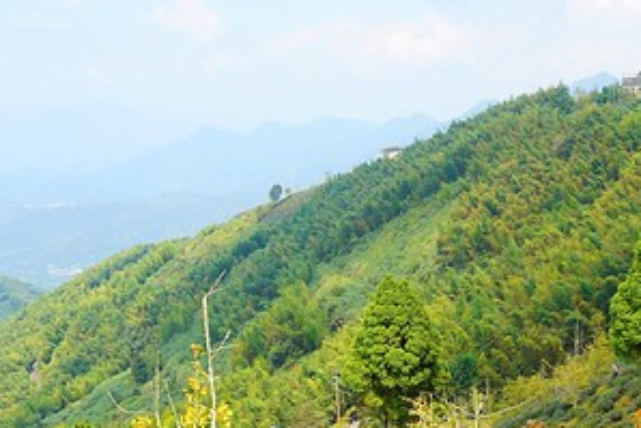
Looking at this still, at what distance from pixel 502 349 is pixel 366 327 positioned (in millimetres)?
32415

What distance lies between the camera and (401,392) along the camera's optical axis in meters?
32.9

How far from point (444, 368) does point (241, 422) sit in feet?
140

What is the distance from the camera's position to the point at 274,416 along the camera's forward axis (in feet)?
232

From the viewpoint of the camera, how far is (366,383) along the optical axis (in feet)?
108

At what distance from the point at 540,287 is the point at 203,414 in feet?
194

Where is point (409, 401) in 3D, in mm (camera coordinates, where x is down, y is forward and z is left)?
(7993, 31469, -3783)

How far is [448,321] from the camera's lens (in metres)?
68.6

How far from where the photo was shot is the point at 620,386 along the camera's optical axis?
40.2 metres

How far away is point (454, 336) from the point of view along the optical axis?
2542 inches

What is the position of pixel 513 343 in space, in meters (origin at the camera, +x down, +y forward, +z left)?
(10.86, 61.43, -16.21)

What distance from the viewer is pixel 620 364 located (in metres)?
45.5

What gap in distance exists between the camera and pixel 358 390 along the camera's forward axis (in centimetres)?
3322

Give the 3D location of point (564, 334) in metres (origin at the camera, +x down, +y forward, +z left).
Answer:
(9.97, 60.03, -20.31)

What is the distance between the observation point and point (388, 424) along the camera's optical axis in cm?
3481
